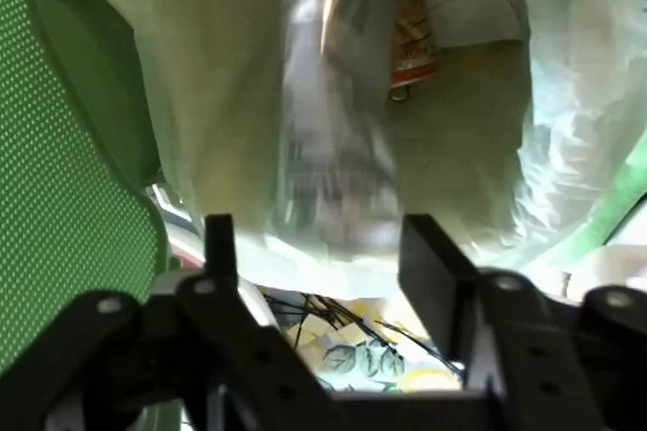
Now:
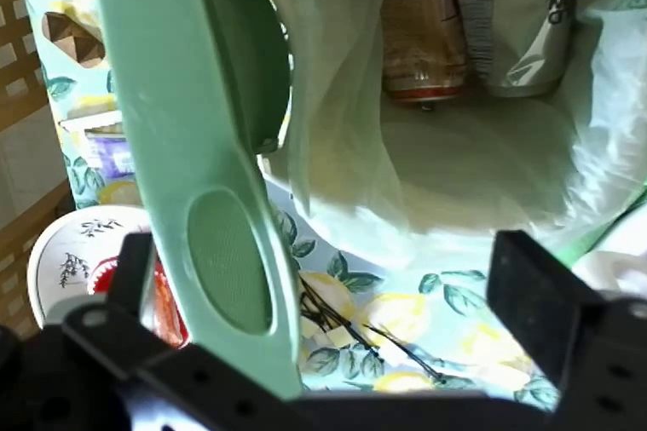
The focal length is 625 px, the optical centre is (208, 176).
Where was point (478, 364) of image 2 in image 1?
hidden
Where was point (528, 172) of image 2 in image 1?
[483, 178]
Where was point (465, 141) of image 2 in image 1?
[416, 138]
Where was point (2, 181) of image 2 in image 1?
hidden
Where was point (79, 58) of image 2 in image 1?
hidden
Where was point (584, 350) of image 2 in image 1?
on the gripper
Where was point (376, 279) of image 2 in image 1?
hidden
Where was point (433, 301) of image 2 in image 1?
hidden
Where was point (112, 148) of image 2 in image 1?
hidden
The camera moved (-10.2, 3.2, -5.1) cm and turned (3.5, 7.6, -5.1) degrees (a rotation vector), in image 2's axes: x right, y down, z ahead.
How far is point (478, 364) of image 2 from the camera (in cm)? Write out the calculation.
In image 1: hidden, so can't triangulate
Depth by eye ≈ 66.2 cm
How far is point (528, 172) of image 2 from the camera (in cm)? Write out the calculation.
In image 1: (483, 178)
Lens distortion: small
Without the rotation = (483, 178) rotated by (-3.5, -7.6, 5.1) degrees = (387, 235)
Parallax in x = 387 − 528 = -141 px
Pixels from centre = 387 − 208 = 179 px
Depth = (focal length × move right − pixels from centre × move ahead) / parallax = (625 × (-10.2) − 179 × (-5.1)) / (-141) = (-6375 − (-912.9)) / (-141) = -5462.1 / (-141) = 38.7 cm
